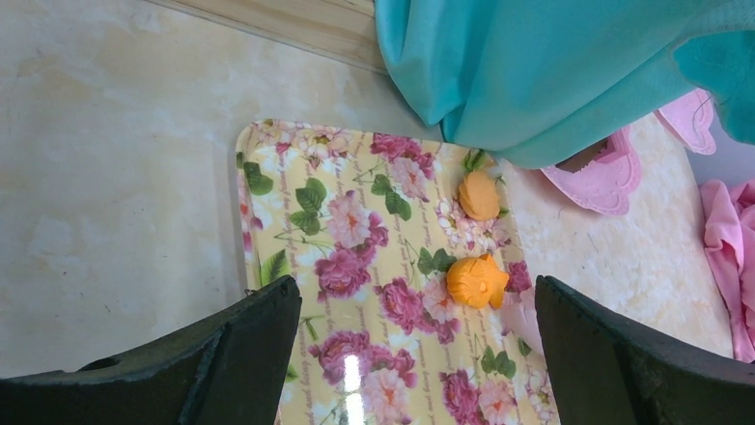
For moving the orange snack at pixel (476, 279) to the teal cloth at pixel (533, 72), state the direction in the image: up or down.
up

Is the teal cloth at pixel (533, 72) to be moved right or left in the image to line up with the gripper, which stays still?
left

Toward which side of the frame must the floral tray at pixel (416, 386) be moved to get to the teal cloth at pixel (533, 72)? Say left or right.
right

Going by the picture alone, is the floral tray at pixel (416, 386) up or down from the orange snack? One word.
down

